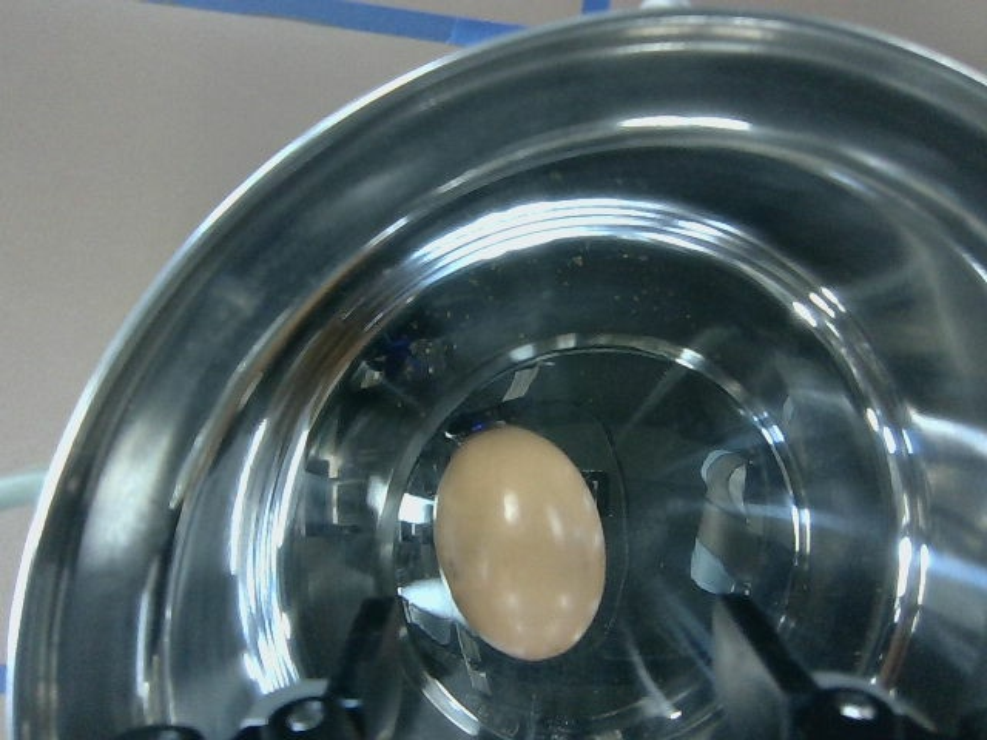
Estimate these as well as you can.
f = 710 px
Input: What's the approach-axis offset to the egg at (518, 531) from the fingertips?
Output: about 2.2 centimetres
